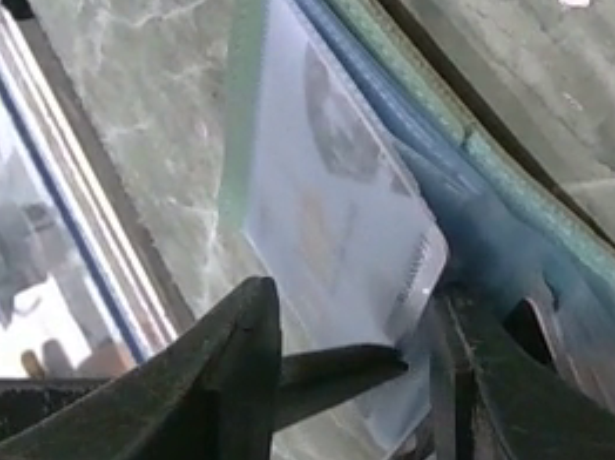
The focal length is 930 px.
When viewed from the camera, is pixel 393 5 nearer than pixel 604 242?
No

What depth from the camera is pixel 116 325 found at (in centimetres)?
40.7

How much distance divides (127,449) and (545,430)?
3.7cm

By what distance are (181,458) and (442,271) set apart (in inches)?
2.53

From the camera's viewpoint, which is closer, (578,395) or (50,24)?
(578,395)

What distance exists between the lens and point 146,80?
26.5 centimetres

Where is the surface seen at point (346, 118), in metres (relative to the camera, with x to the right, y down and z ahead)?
(0.006, -0.018, 0.151)

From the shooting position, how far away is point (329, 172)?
0.165 meters

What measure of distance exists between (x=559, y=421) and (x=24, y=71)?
348 mm

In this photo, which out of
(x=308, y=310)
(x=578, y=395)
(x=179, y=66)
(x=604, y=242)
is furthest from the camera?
(x=179, y=66)

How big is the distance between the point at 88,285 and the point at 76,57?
138 mm

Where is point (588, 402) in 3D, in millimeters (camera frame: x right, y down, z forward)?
(28, 17, 90)

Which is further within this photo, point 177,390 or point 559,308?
point 559,308

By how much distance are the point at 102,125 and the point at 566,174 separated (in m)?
0.224

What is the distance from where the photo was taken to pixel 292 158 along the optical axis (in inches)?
7.02

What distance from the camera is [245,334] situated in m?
0.127

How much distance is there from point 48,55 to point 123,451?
317mm

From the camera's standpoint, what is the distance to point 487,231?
0.135 metres

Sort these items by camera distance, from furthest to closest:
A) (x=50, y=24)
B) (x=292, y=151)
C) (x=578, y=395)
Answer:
1. (x=50, y=24)
2. (x=292, y=151)
3. (x=578, y=395)

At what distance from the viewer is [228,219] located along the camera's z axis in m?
0.247

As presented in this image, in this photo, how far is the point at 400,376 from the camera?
6.91 inches

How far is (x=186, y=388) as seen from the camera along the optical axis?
0.326 ft

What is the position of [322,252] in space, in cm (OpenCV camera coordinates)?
(0.3, 0.4, 18.4)
